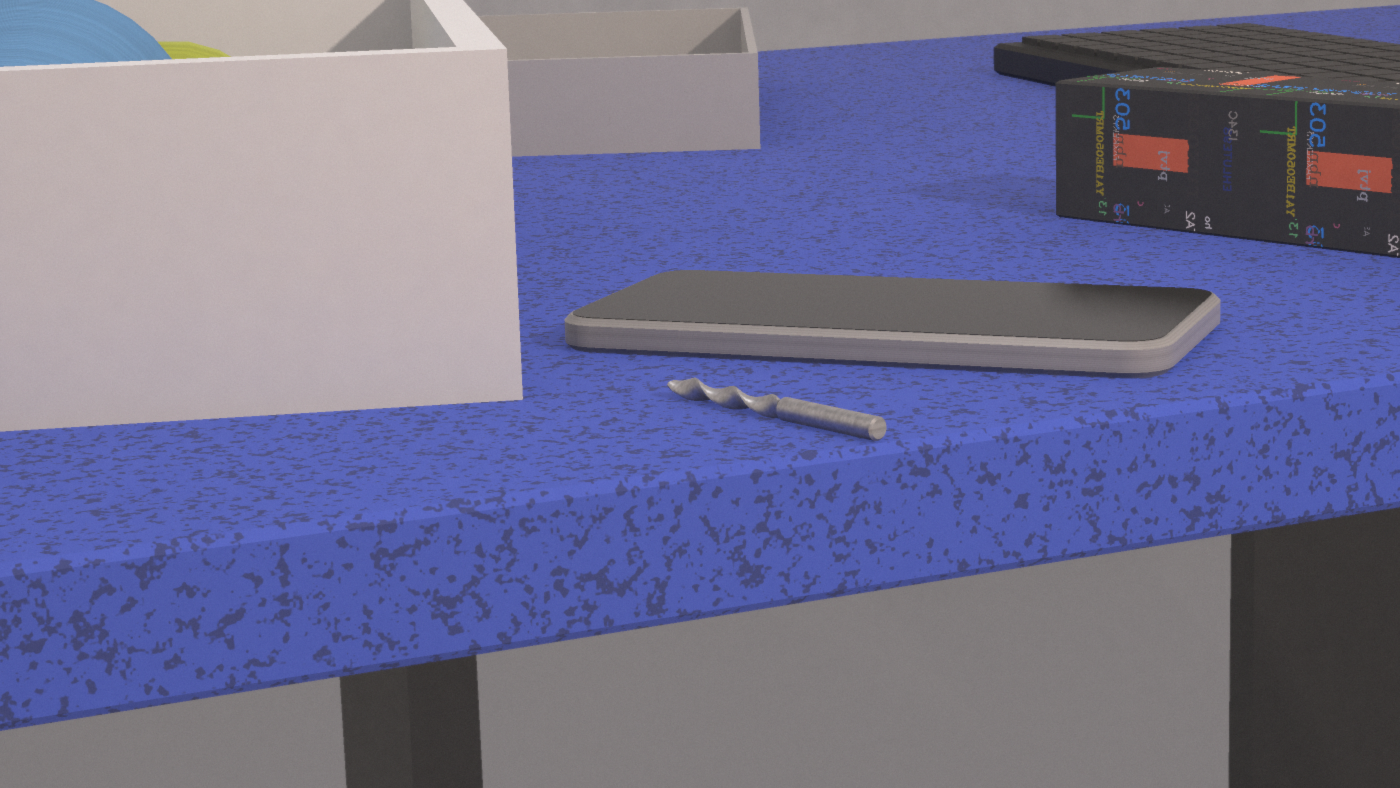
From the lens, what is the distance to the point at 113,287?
0.576 m

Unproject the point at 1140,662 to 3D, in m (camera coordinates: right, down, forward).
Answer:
(0.538, 0.328, 3.383)

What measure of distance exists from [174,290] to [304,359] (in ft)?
0.100

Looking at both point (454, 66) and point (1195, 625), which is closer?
point (454, 66)

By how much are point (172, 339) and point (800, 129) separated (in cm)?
50.2

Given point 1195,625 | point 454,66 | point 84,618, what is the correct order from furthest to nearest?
point 1195,625 → point 454,66 → point 84,618

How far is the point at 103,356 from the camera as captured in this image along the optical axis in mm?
579

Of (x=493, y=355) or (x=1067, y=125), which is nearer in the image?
(x=493, y=355)

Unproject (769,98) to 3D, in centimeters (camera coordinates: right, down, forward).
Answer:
(2.9, -12.4, 116.1)

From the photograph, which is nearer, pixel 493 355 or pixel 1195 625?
pixel 493 355

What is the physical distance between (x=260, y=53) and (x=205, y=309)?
252 millimetres

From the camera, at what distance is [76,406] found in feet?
1.904

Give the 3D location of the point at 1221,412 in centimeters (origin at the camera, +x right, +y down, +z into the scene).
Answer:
(10.8, 0.4, 57.4)

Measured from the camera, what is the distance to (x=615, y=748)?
3.137 metres

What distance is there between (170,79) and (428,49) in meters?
0.054

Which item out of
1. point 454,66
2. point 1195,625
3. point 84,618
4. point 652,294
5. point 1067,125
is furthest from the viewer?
point 1195,625

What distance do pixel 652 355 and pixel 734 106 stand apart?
1.219ft

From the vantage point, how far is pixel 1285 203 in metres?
0.756

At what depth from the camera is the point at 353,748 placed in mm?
2562

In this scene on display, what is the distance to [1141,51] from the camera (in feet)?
3.724

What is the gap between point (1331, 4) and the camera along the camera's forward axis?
420.8 cm

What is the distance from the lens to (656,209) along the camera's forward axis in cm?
86.0

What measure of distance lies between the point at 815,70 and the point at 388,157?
0.709 metres
